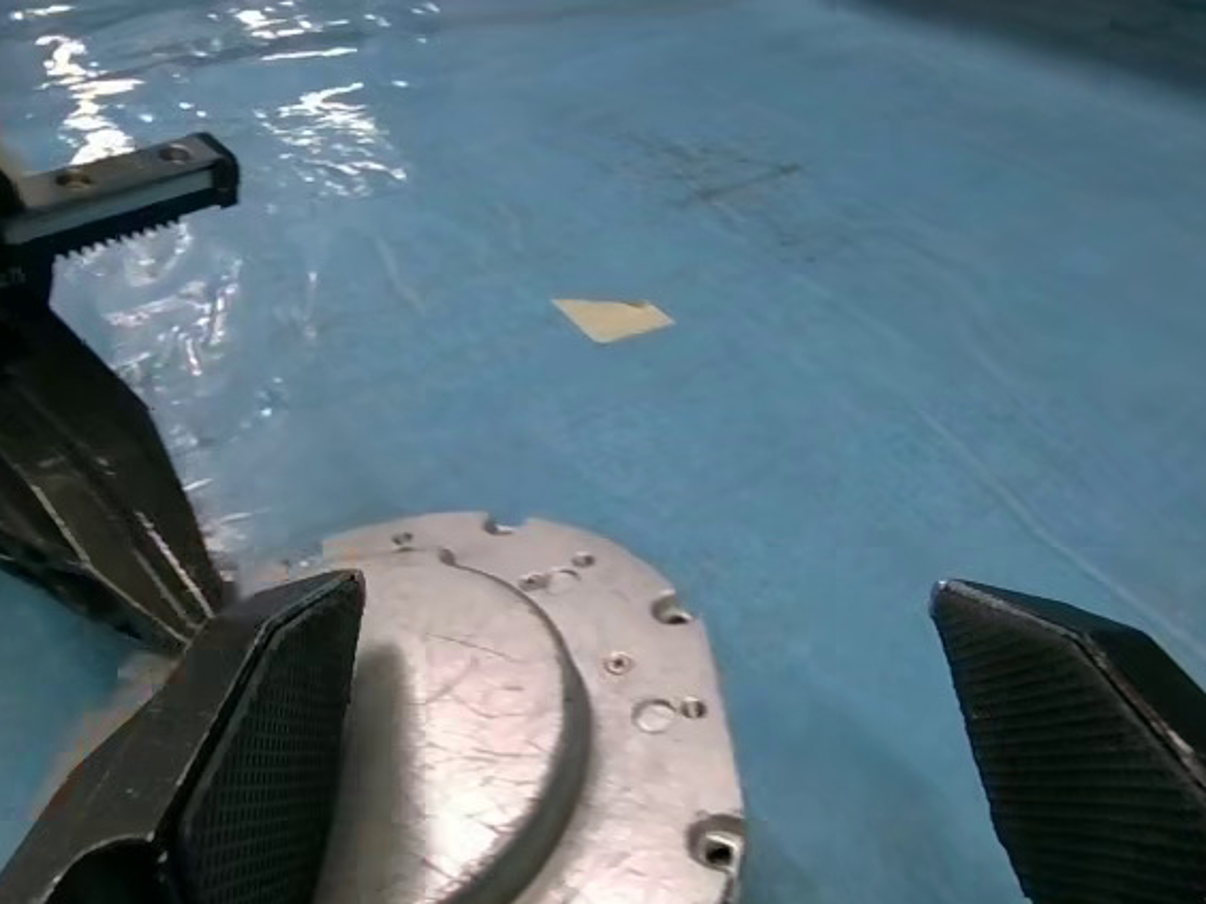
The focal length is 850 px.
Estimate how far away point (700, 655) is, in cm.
10.8
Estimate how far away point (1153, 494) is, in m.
0.204
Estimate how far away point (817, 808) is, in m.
0.147
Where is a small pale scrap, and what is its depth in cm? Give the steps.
Location: (608, 321)
Opposite edges: (573, 320), (671, 324)
Span in the image = √((671 - 573)² + (324 - 320)²) = 98 px
Actual span ≈ 3.1 cm
Depth = focal length × actual span / span in the image = 850 × 3.1 / 98 = 26.9 cm
